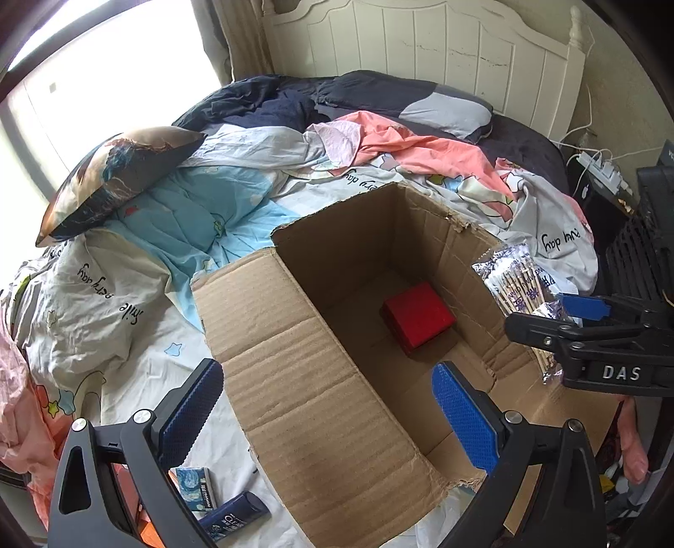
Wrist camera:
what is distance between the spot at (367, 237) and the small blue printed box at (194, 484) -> About 38.6cm.
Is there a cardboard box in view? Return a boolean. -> True
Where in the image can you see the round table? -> I can't spot any round table.
